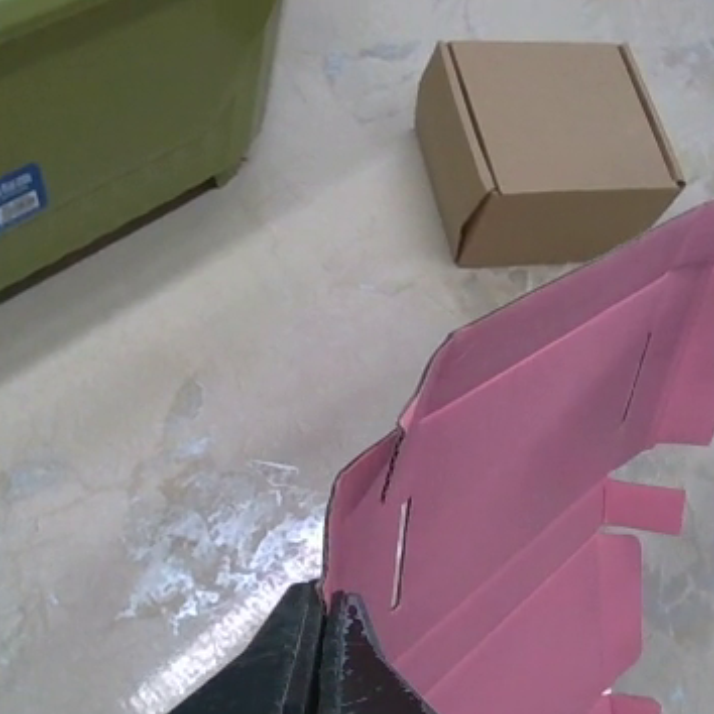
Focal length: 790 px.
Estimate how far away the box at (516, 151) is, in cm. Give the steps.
Actual span ≈ 13.1 cm
Opposite edges: (423, 155), (669, 146)
Span in the image = √((669 − 423)² + (155 − 146)²) = 246 px
Distance = focal length × actual span ÷ span in the image = 790 × 13.1 ÷ 246 = 42.1 cm
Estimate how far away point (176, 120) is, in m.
0.338
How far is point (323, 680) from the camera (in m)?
0.098
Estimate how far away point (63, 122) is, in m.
0.290
